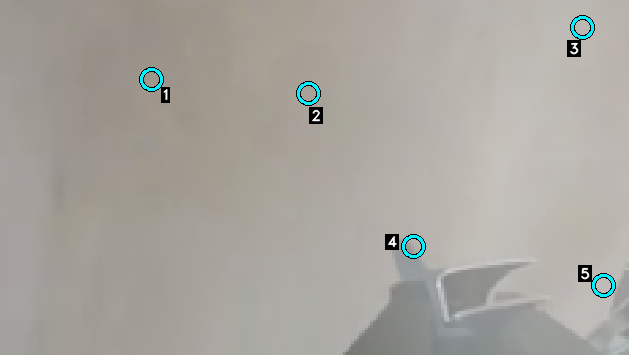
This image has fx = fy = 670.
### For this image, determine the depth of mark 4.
119 millimeters.

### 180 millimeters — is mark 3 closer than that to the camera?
Yes.

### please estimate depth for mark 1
107 millimeters.

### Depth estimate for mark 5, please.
124 millimeters.

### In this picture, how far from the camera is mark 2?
109 millimeters.

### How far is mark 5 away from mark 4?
40 millimeters.

